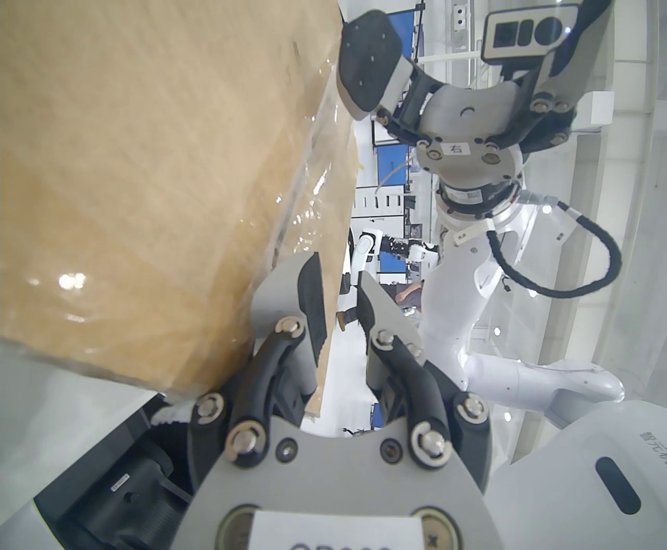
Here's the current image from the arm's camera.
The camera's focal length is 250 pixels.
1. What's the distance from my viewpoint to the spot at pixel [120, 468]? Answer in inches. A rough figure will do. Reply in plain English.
From the lens, the spot at pixel [120, 468] is about 20 in away.
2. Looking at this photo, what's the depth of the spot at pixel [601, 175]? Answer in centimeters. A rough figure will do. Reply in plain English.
The camera is separated from the spot at pixel [601, 175] by 387 cm.
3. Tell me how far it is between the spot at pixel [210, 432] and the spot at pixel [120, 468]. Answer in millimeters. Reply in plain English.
As the crow flies, the spot at pixel [210, 432] to the spot at pixel [120, 468] is 734 mm.
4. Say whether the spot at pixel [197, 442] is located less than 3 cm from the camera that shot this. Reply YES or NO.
NO.
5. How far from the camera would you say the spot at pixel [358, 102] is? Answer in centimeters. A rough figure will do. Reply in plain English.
The camera sees the spot at pixel [358, 102] at a depth of 15 cm.
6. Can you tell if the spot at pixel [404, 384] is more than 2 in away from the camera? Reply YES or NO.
YES.
